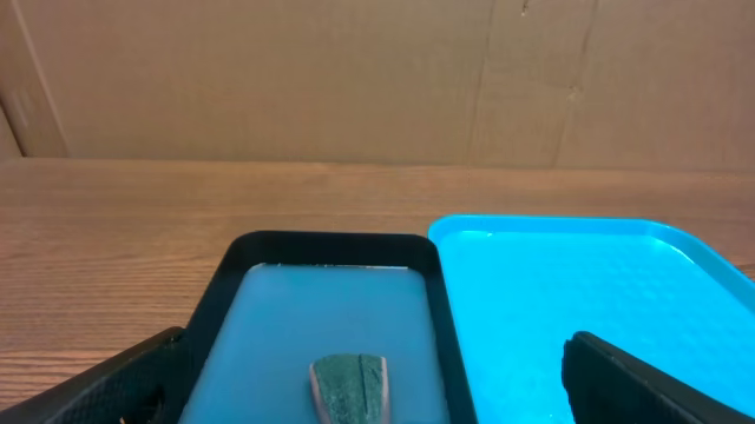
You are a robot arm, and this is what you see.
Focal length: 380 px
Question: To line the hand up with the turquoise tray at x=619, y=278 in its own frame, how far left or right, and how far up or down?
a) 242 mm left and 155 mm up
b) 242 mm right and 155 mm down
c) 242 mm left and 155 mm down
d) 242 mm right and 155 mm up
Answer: b

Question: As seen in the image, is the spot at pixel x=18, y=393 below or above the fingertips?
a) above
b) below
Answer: b

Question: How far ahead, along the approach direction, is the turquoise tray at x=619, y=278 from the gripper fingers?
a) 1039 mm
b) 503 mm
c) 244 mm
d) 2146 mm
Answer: c

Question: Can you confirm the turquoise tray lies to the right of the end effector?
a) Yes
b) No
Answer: a

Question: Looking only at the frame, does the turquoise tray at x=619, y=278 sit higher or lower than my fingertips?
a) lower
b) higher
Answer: b

